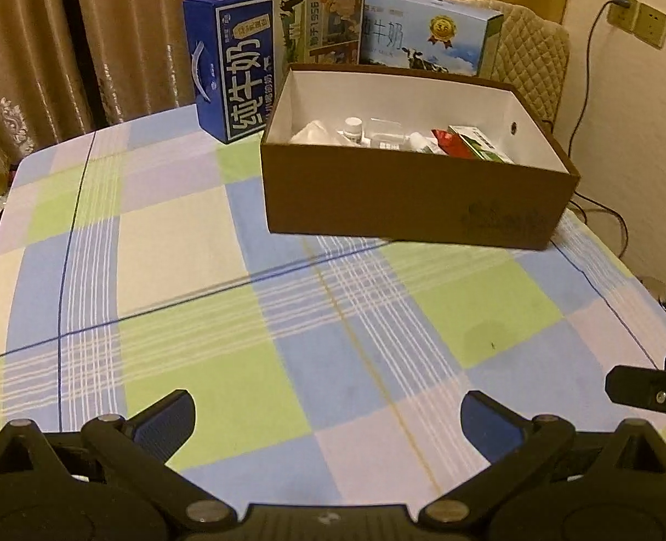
the spot at [212, 288] observed depth ... 40.8 cm
estimated 3D distance, the spot at [69, 392] to the spot at [477, 18] ... 72.9 cm
real distance the spot at [212, 288] to the spot at [256, 188] ... 17.1 cm
farther of the spot at [477, 18] and the spot at [120, 238] ... the spot at [477, 18]
